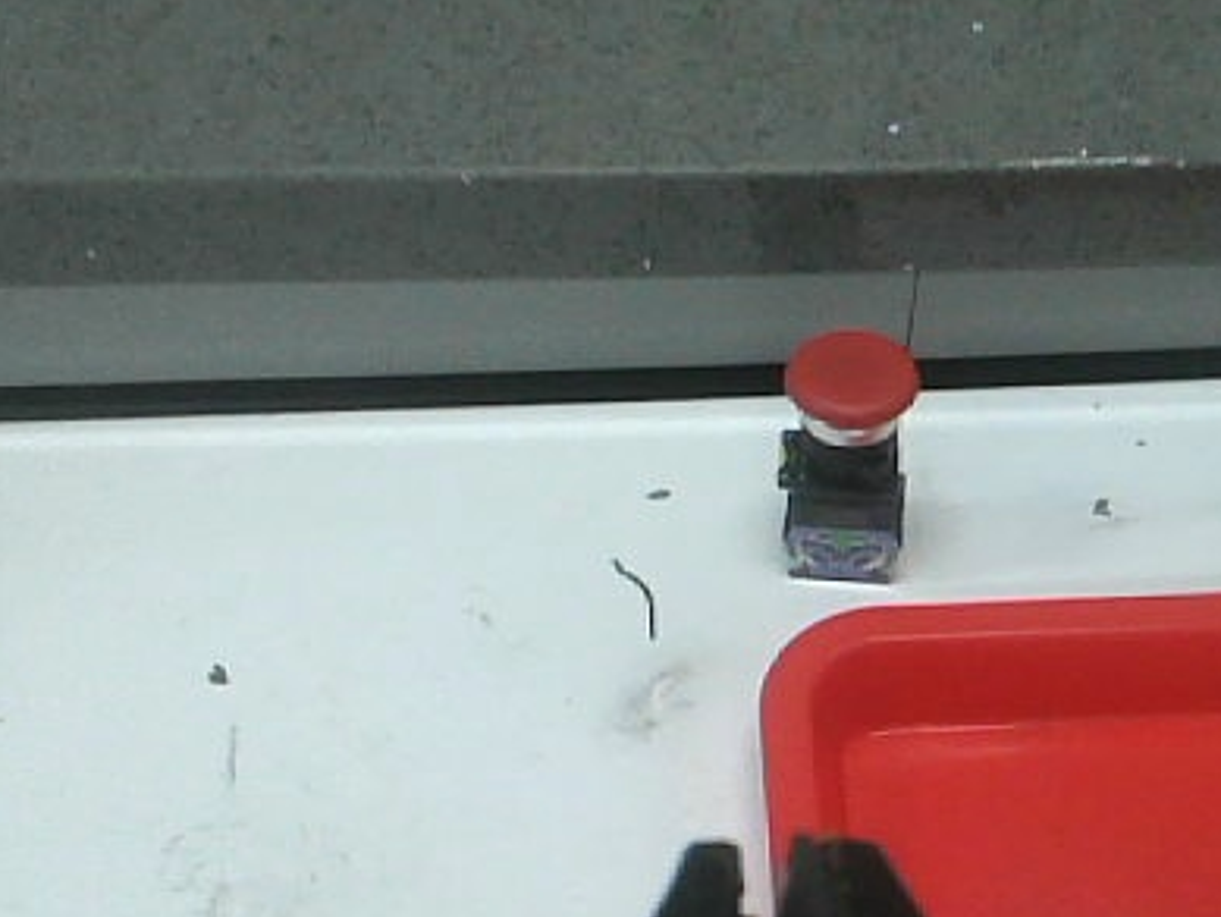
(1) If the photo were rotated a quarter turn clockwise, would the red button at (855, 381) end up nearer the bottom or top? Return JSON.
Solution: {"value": "bottom"}
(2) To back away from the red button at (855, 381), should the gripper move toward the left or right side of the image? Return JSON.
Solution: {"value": "left"}
